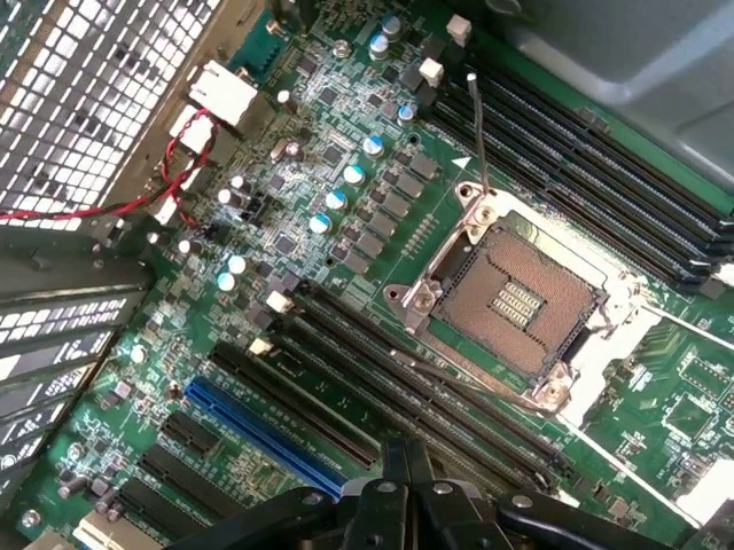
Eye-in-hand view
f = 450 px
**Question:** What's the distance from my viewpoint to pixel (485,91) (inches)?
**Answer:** 7.7 in.

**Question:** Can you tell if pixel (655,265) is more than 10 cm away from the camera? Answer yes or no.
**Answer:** yes

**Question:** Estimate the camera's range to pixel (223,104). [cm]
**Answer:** Looks like 17.8 cm.

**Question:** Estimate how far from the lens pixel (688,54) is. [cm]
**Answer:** That's 14.6 cm.

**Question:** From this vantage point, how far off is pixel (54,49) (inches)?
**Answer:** Pixel (54,49) sits about 4.8 in away.

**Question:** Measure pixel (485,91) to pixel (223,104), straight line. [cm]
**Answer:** Estimated: 11.1 cm.

